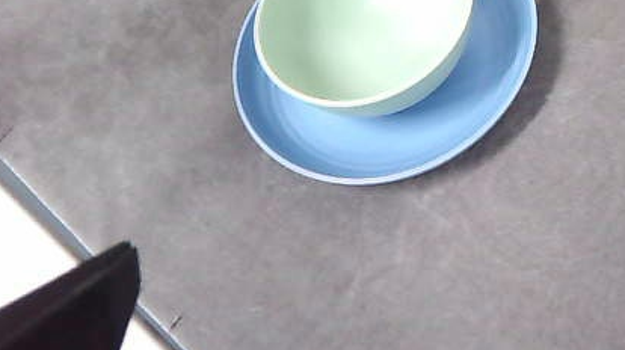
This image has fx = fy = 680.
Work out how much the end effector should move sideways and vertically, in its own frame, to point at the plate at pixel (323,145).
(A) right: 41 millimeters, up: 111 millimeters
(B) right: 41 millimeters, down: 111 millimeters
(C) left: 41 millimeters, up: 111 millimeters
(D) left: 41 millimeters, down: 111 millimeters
(D)
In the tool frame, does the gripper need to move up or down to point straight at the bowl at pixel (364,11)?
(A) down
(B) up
(A)
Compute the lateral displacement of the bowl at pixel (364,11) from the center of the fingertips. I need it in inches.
left: 0.6 inches
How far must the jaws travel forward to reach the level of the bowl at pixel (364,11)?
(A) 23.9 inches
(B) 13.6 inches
(B)
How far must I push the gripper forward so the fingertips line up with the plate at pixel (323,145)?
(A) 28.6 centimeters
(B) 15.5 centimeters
(A)
